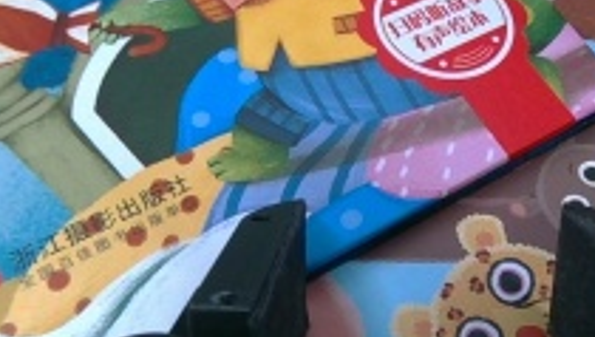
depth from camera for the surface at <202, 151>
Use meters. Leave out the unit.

0.113

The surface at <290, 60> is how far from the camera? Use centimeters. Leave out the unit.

12.6

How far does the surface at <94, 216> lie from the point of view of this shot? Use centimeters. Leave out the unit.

10.7

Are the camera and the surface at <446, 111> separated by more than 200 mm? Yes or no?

No

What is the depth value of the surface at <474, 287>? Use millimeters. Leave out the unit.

105

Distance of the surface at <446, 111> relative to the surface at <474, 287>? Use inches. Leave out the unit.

1.3

